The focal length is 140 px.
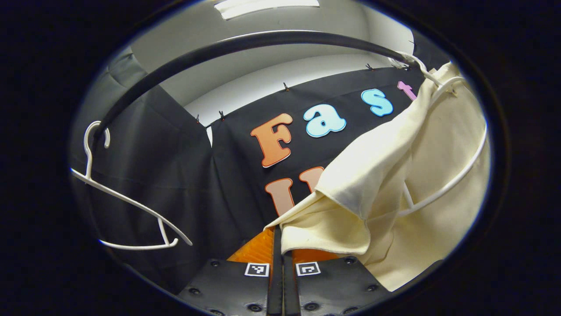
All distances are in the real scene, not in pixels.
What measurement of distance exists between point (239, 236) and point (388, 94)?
129.2cm

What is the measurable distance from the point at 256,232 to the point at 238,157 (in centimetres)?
54.7

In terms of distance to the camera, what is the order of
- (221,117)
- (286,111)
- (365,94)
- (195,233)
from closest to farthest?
(195,233)
(365,94)
(286,111)
(221,117)

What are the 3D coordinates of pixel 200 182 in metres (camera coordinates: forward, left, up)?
(0.680, 0.443, -0.140)

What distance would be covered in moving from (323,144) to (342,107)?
283mm

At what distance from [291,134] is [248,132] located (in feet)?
1.008

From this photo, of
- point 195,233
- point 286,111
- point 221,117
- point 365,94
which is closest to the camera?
point 195,233

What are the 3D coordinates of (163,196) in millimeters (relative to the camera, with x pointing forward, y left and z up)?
(395, 471, -167)

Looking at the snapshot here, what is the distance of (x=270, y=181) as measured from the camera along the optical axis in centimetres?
76.7

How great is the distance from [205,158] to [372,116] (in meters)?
1.049

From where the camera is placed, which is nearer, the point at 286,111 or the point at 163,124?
the point at 163,124

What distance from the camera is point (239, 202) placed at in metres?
0.775

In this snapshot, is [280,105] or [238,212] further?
[280,105]

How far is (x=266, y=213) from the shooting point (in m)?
0.746

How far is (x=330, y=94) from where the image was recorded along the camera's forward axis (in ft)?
2.529

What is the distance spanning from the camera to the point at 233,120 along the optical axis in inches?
39.65

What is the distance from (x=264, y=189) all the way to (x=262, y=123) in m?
0.490

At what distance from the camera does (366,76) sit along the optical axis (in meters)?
0.663

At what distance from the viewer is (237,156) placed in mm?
896

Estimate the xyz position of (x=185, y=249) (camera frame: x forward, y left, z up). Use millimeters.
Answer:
(341, 377, -399)

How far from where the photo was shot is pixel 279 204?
0.715 metres

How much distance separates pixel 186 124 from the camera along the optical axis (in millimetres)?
741

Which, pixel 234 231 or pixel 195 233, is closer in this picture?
pixel 195 233
